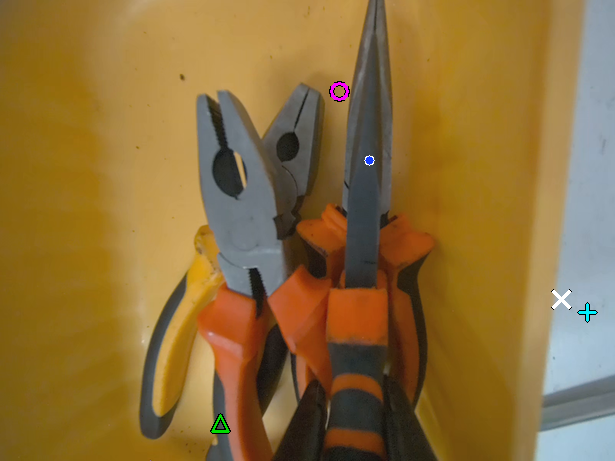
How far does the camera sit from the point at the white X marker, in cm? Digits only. 9.9
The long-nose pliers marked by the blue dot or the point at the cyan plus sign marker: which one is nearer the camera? long-nose pliers marked by the blue dot
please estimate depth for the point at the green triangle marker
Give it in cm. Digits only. 9.5
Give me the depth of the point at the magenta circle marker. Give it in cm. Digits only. 10.6
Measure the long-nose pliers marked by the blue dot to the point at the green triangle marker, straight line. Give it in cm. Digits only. 10.1
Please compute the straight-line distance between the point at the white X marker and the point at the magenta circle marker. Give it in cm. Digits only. 12.7
